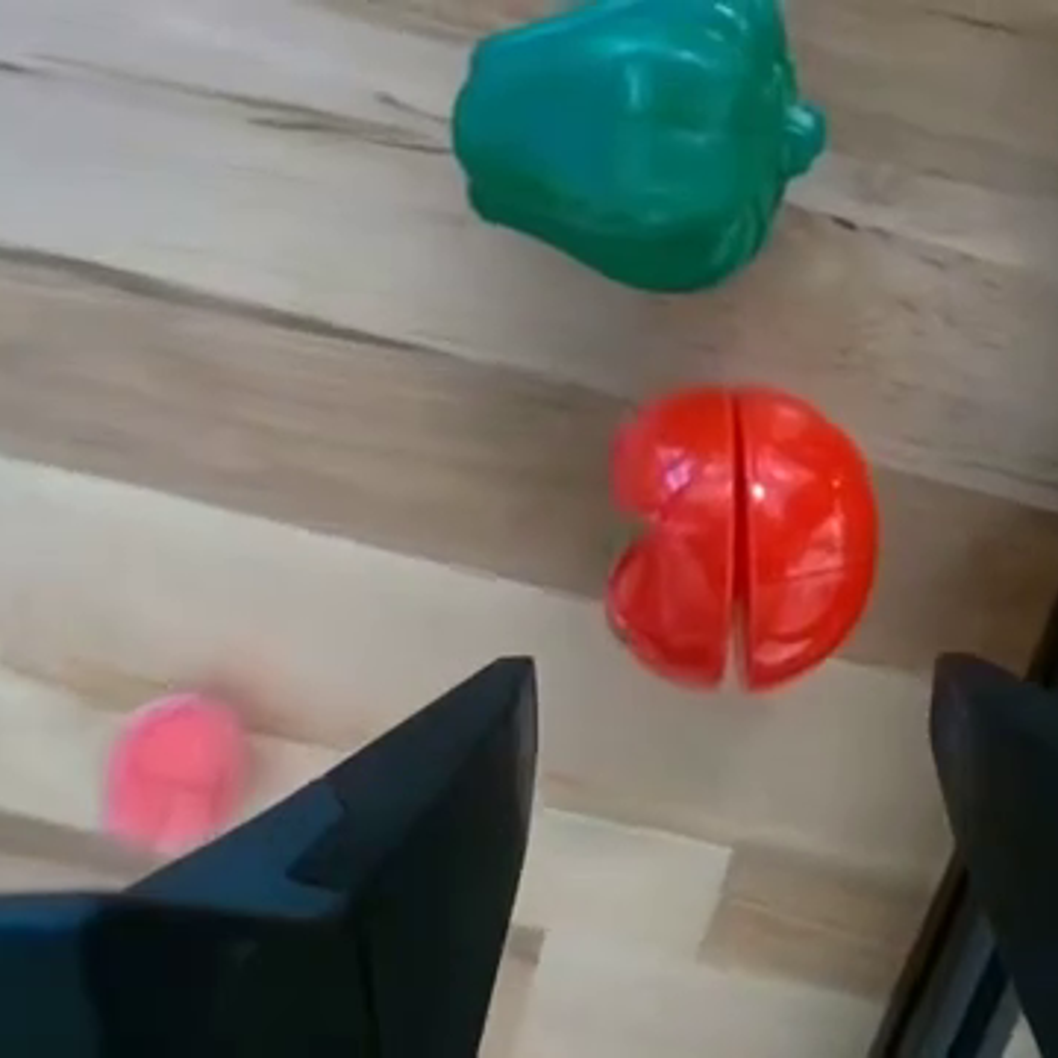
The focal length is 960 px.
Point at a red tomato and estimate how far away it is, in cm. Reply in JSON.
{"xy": [739, 471], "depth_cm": 15.2}
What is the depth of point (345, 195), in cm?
18.4
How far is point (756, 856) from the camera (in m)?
0.231
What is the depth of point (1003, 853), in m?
0.089
